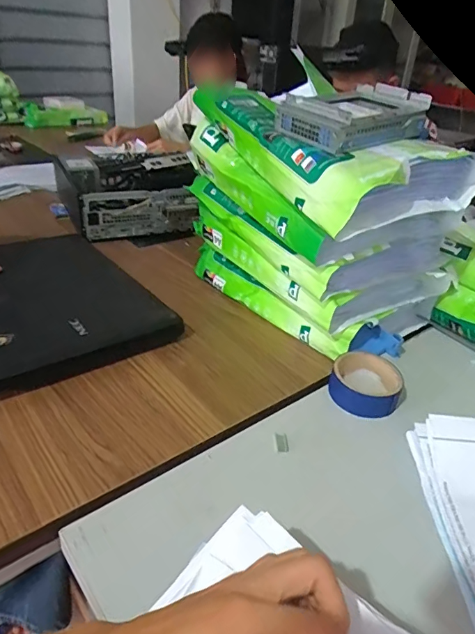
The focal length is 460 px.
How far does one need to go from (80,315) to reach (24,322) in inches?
3.11

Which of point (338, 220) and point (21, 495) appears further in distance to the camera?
point (338, 220)

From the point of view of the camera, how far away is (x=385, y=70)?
132.9cm

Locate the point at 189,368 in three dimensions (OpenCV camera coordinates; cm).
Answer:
(-6.4, 6.9, 61.0)

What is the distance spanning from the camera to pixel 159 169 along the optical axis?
1.24 meters

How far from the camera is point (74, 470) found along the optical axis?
442 mm

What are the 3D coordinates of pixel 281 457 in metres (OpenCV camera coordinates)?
(0.046, 0.145, 0.474)

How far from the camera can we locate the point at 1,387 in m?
0.51

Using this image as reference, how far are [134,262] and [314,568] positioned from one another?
857mm

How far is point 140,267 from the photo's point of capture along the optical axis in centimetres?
103.6

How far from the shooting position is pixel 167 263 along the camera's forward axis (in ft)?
3.47

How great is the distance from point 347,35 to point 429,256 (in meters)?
0.90

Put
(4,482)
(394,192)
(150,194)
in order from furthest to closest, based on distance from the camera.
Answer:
1. (150,194)
2. (394,192)
3. (4,482)

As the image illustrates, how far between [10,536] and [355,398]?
380 millimetres

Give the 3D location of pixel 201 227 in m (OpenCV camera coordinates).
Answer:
(-0.064, -0.159, 0.811)

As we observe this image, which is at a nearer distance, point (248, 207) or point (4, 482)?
point (4, 482)

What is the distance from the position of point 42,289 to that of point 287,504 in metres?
0.46

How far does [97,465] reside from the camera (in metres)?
0.45

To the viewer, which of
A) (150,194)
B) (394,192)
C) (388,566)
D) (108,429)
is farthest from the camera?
(150,194)

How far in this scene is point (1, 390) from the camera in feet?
1.67

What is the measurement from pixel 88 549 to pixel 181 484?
0.10m

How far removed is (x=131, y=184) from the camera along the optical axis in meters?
1.22

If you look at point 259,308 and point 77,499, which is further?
point 259,308
